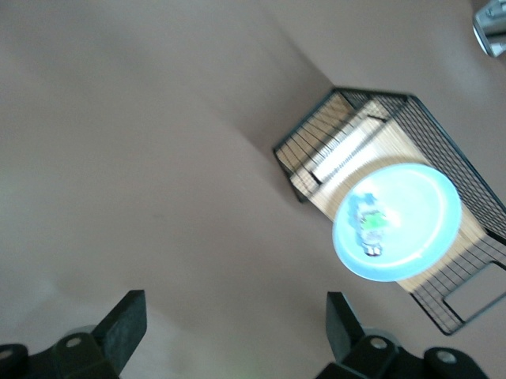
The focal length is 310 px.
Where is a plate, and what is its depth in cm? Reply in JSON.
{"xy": [398, 220], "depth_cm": 45.1}
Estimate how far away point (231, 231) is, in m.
0.62
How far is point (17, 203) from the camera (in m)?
0.57
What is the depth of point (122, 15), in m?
0.47
